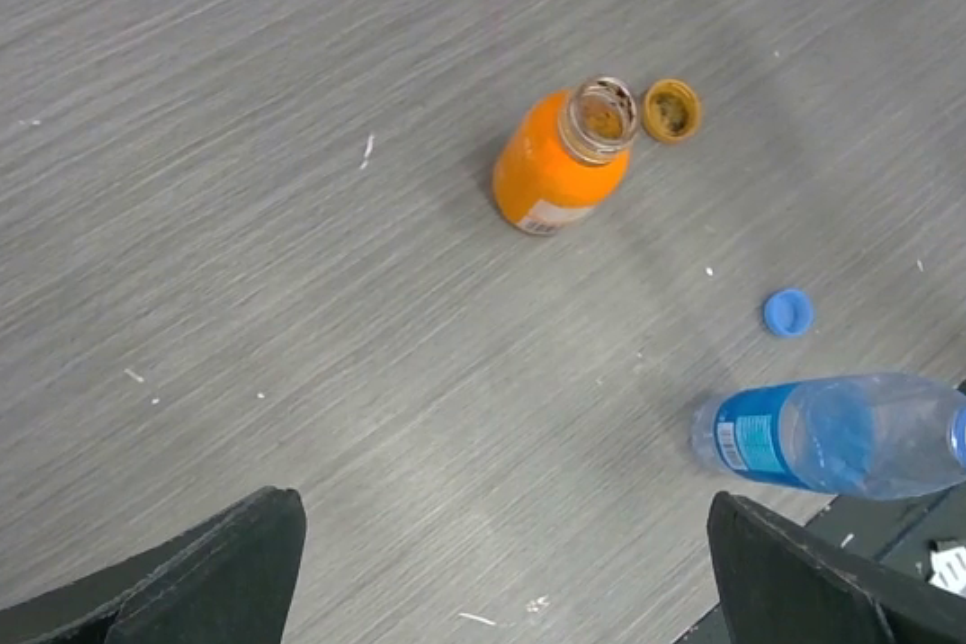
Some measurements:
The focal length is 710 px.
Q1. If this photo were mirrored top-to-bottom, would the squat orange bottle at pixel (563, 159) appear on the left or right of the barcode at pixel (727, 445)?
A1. Left

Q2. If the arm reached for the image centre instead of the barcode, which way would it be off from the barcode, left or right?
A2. Left

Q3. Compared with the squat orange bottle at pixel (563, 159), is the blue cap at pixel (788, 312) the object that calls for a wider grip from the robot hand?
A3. No

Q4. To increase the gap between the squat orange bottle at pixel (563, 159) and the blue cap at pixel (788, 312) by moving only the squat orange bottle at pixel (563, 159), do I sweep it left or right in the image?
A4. Left

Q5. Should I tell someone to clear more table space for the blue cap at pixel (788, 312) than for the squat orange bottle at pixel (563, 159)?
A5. No

